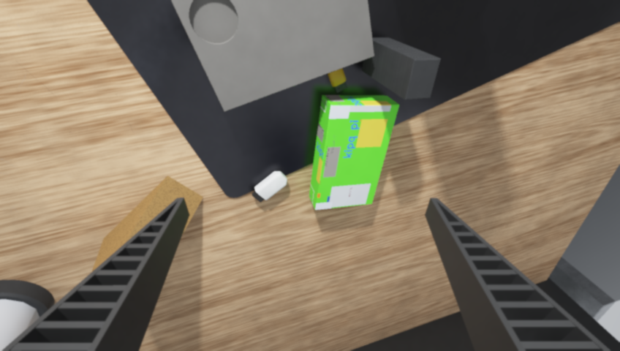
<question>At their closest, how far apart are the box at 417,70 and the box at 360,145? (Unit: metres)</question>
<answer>0.029 m</answer>
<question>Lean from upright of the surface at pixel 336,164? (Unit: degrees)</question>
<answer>90 degrees</answer>
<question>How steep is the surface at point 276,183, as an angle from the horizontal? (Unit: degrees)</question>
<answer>2 degrees</answer>
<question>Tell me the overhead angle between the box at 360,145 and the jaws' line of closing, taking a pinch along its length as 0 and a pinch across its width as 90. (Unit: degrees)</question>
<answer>84 degrees</answer>
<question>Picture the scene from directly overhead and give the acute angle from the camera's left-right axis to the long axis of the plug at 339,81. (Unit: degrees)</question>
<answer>67 degrees</answer>
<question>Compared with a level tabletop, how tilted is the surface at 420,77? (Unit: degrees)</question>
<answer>0 degrees</answer>
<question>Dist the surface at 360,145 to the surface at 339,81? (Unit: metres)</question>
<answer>0.082 m</answer>
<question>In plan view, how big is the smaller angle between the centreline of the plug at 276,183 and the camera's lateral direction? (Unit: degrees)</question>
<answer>35 degrees</answer>
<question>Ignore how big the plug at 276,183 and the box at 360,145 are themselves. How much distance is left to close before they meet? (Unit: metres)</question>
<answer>0.037 m</answer>
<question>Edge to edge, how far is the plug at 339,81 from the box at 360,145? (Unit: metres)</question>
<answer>0.005 m</answer>
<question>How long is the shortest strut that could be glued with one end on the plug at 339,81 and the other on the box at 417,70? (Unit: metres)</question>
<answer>0.022 m</answer>
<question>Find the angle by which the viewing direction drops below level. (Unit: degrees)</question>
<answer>52 degrees</answer>
